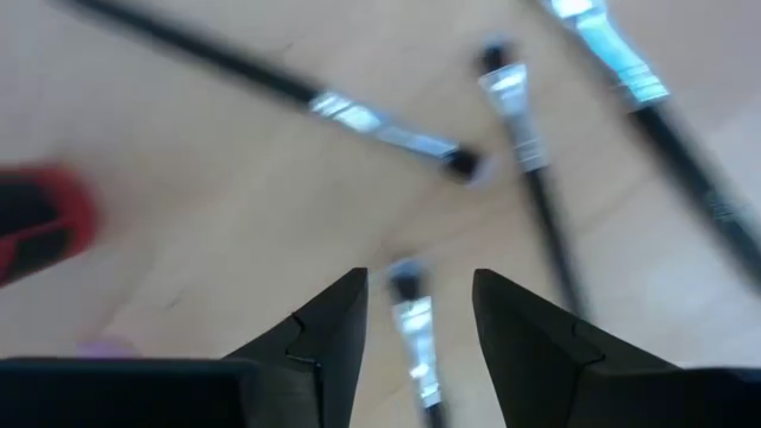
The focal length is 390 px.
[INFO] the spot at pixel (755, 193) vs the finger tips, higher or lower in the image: higher
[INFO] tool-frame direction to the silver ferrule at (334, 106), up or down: up
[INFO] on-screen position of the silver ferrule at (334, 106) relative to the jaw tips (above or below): above
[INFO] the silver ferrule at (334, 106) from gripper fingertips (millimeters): 59
